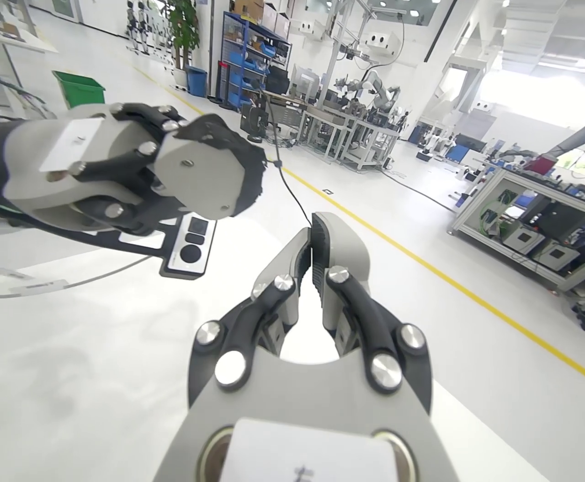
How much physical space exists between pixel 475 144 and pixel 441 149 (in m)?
0.863

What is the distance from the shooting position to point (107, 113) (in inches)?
4.69

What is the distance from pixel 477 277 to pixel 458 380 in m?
1.290

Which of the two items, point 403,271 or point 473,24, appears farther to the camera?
point 473,24

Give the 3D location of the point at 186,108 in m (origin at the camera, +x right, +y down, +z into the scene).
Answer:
(-2.094, -1.986, 3.454)

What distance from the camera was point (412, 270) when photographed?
6.084 ft

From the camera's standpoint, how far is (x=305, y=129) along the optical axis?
13.510 feet

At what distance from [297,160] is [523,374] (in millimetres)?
3245

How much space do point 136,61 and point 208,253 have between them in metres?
6.407

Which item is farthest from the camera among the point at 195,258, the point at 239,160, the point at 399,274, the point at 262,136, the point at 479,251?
the point at 262,136

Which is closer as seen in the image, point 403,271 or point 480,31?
point 403,271

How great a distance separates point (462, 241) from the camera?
267.3 cm

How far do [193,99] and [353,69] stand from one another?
126.78 inches

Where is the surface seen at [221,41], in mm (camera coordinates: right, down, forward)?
(-1671, -3489, 3862)

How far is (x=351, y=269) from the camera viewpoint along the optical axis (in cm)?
9.5

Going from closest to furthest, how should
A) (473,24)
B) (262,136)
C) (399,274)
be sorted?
(399,274), (262,136), (473,24)

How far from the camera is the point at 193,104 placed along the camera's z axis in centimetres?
372.9

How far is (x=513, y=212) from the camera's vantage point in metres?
2.598

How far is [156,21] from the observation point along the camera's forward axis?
14.548 ft

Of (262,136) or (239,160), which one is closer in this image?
(239,160)

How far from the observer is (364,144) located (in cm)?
398.1

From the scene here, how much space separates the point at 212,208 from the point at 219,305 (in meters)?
0.277

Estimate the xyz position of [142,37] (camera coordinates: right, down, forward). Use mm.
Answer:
(-3791, -4246, 4594)
